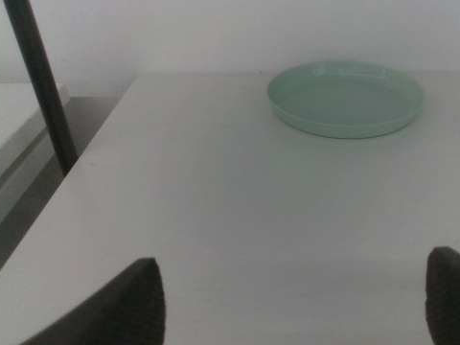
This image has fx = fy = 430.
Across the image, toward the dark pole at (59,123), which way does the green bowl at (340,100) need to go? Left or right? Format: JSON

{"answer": "left"}

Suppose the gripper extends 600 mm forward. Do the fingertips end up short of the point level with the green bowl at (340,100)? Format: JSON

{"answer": false}

